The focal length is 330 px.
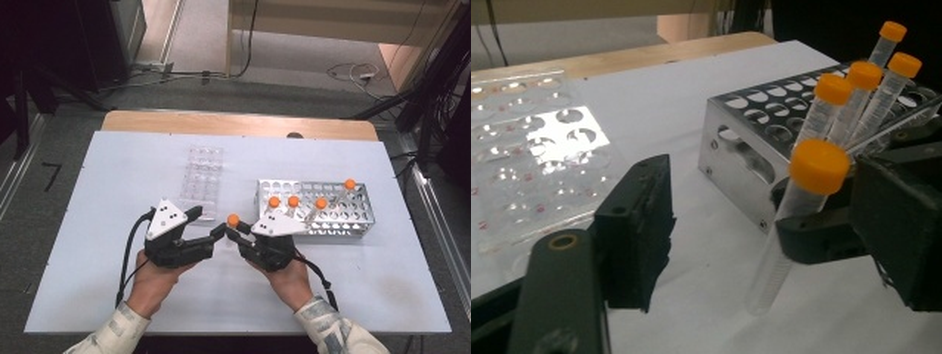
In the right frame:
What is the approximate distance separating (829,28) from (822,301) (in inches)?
48.61

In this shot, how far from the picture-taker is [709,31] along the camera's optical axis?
178.7 cm

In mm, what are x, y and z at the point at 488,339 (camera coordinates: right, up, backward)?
(-40, -30, -64)

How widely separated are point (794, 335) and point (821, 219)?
115 millimetres

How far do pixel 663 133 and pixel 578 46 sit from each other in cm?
192.0

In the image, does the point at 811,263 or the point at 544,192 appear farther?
the point at 544,192

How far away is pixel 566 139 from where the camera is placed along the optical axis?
211 mm

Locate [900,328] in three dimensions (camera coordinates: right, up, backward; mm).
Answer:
(132, -103, -216)

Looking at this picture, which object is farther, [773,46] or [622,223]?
[773,46]

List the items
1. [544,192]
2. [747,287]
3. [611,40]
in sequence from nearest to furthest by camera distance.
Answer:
1. [544,192]
2. [747,287]
3. [611,40]

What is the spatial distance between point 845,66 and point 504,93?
318 mm

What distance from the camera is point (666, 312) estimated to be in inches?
8.23

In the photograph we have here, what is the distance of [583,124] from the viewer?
223 mm

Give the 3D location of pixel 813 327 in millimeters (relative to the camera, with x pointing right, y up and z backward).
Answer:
(70, -98, -211)

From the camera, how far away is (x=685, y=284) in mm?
224

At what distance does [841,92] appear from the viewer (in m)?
0.19

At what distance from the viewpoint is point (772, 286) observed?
0.18 meters

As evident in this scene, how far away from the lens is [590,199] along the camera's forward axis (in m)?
0.18

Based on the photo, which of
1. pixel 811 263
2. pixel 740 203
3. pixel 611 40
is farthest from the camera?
pixel 611 40

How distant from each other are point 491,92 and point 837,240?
9.48 inches

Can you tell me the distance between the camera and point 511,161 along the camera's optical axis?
0.19 metres

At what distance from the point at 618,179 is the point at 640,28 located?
7.885ft

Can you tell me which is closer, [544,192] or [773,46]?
[544,192]
